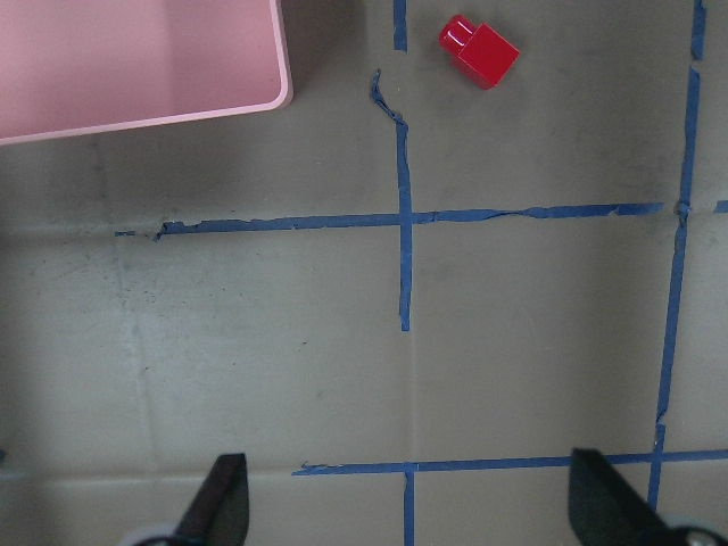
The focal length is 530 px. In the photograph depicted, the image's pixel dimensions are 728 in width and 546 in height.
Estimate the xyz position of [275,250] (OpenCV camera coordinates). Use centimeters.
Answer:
(-7.8, -1.9, 45.9)

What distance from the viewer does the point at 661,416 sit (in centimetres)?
49.6

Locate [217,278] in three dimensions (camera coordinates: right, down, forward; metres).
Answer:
(-0.130, 0.004, 0.464)

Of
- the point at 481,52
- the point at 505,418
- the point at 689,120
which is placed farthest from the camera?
the point at 505,418

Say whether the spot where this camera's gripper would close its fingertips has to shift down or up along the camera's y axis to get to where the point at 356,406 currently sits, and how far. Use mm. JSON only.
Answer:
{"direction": "down", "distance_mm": 67}

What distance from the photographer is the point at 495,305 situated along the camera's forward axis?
47.0 cm

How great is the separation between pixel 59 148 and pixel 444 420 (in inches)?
16.17

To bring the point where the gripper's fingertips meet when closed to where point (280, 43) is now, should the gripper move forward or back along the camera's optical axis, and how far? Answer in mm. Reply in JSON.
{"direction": "forward", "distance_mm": 165}

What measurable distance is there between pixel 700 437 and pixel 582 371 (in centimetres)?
13.7

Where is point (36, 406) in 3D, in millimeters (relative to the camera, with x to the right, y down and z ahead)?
(-307, 125, 491)

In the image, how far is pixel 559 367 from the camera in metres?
0.48

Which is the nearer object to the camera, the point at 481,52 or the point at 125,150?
the point at 481,52

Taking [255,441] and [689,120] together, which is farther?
[255,441]

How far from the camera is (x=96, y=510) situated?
516 mm

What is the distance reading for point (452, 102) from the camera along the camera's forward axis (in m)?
0.43

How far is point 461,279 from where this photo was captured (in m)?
0.47

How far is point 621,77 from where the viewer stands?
1.400 ft

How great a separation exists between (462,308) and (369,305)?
83 millimetres

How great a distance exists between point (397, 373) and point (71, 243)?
1.011 feet

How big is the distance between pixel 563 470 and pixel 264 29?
1.563 ft

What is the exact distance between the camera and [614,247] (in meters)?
0.46

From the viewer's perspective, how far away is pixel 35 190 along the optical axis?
44.6 centimetres

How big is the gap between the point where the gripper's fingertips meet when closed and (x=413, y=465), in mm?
370

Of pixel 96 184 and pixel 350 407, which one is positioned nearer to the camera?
pixel 96 184

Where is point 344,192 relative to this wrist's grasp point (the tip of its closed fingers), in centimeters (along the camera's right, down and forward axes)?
(-3.1, -12.5, 28.7)

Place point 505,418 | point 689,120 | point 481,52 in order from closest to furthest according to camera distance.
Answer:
point 481,52, point 689,120, point 505,418

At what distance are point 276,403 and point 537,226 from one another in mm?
283
